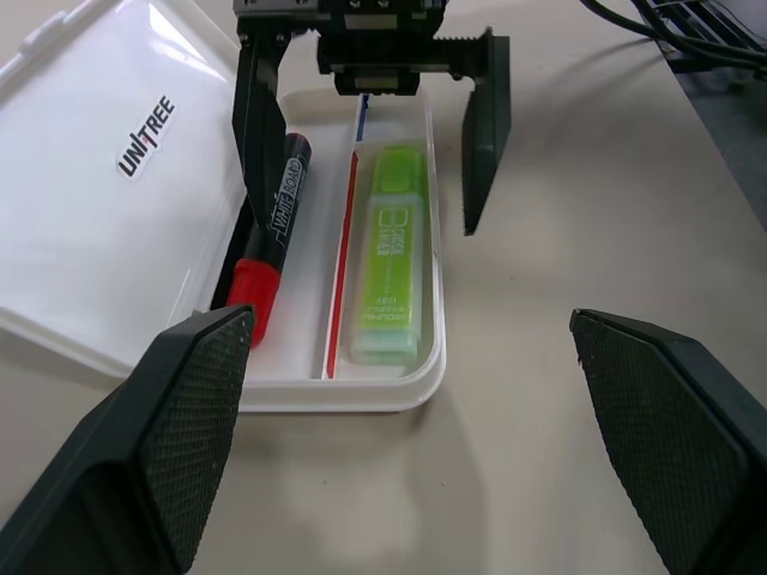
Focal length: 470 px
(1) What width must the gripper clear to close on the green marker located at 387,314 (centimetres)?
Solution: Roughly 2.4 centimeters.
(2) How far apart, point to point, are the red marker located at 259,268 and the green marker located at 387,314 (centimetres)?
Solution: Roughly 5.6 centimeters.
